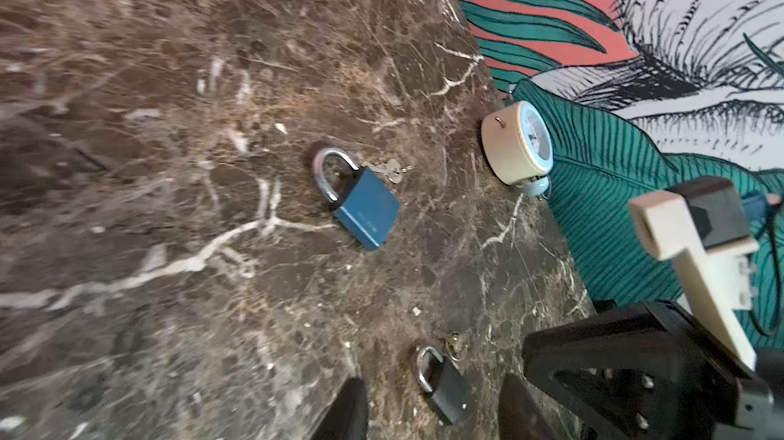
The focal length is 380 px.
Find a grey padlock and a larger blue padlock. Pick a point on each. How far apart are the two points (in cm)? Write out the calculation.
Grey padlock: pixel (443, 391), depth ~ 27.0 cm
Larger blue padlock: pixel (366, 207), depth ~ 26.4 cm
Difference in the image plane ~ 13.3 cm
Depth difference = 27.0 - 26.4 = 0.6 cm
Straight-line distance = sqrt(difference in the image plane**2 + depth difference**2) = sqrt(13.3**2 + 0.6**2) = 13.3 cm
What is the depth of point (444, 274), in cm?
32.8
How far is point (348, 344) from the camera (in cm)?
23.8
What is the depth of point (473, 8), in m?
0.608
